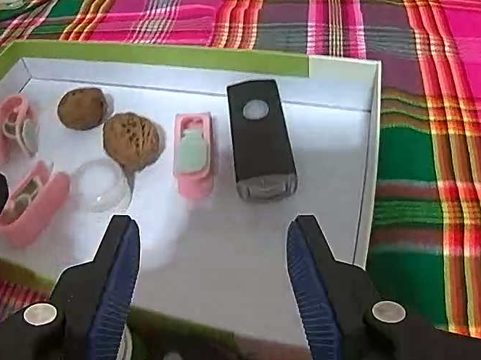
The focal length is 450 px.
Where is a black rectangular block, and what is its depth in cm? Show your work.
Location: (260, 138)
Edge pixels: (232, 145), (288, 136)
Span in pixels = sqrt((288 - 232)^2 + (145 - 136)^2) = 57 px
Physical span: about 2.6 cm
Distance from the camera = focal length * physical span / span in pixels = 450 * 2.6 / 57 = 20.5 cm
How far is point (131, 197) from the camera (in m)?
0.22
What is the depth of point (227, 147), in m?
0.24
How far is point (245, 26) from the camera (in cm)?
31.5
